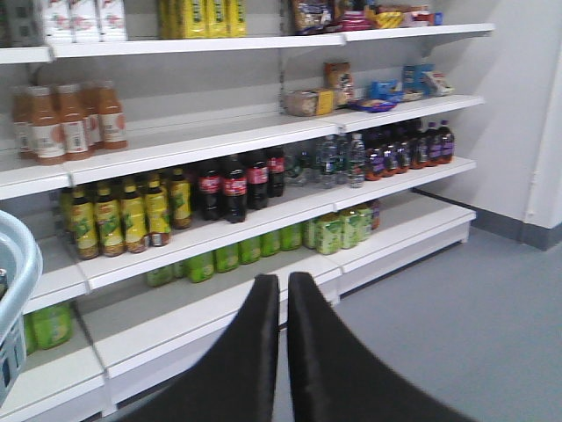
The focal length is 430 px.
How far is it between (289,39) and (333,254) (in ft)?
2.85

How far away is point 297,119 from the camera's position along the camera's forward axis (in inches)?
65.41

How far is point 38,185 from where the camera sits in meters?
1.03

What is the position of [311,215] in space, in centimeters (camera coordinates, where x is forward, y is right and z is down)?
(160.3, 12.2, 6.9)

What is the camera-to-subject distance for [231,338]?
0.273 feet

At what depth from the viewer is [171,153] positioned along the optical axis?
124.2 cm

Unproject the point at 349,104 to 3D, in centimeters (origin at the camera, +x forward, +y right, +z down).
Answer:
(184.6, 30.5, -39.6)

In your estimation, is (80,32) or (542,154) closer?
(80,32)

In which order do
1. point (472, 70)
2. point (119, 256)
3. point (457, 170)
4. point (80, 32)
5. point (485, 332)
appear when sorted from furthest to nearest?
1. point (472, 70)
2. point (457, 170)
3. point (485, 332)
4. point (119, 256)
5. point (80, 32)

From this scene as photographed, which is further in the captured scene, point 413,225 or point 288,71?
point 413,225

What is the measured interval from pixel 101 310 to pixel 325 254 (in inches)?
33.64

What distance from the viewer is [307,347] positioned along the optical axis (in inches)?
3.16

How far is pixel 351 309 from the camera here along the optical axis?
1.71m

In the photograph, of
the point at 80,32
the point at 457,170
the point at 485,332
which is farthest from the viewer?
the point at 457,170

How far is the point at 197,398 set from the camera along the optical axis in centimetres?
6.3

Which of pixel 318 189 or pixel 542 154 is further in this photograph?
pixel 542 154

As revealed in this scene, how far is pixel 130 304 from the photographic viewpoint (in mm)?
1481

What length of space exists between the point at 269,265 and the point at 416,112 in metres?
0.85

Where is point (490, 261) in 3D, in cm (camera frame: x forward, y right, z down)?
(202.3, 98.3, 29.8)

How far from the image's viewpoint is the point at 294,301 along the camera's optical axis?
0.323 feet

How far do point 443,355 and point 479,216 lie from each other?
3.709 feet

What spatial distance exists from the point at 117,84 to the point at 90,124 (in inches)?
7.74
